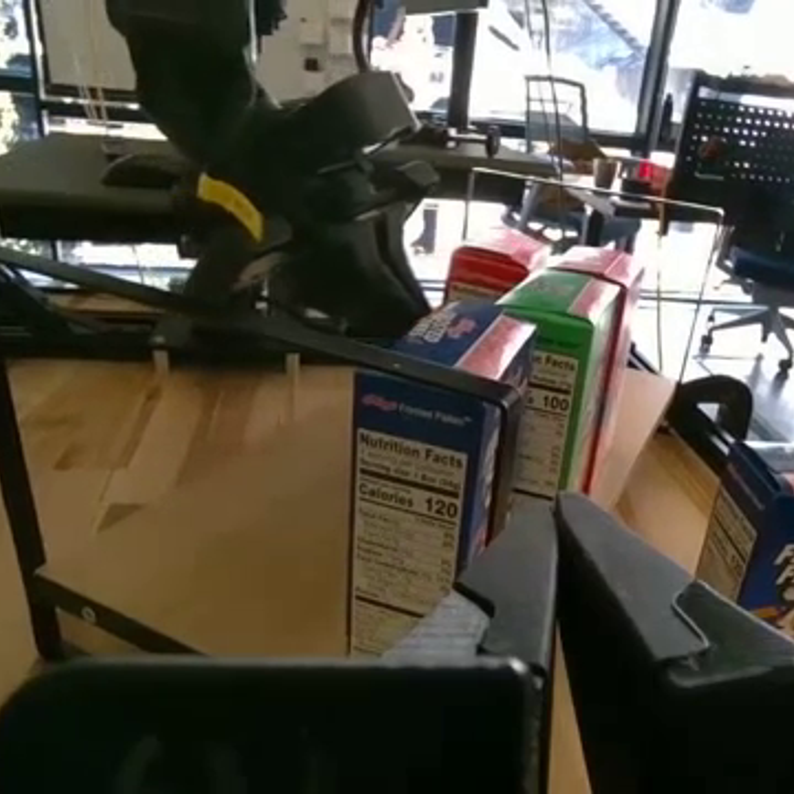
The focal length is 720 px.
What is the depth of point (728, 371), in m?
3.279
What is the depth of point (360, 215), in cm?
38.3
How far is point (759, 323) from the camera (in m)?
3.534
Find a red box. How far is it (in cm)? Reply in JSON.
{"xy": [492, 263], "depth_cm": 36.2}
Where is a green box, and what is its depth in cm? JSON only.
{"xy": [567, 301], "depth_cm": 30.0}
